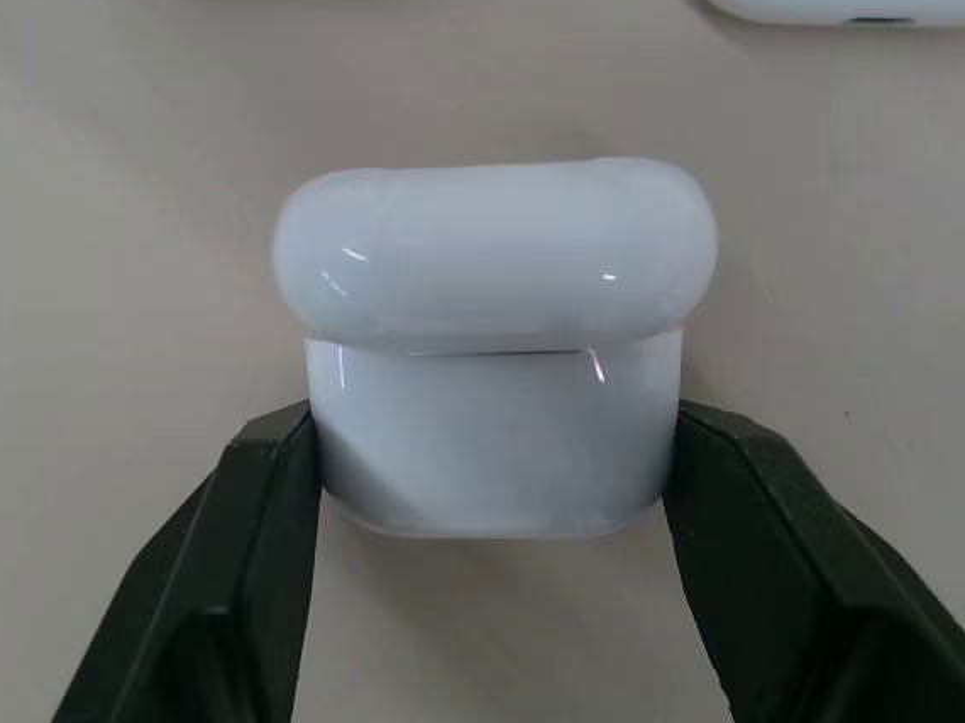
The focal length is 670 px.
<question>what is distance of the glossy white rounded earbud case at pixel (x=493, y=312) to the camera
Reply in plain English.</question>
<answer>That's 0.072 m.</answer>
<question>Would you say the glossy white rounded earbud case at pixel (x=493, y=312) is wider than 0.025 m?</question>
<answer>yes</answer>
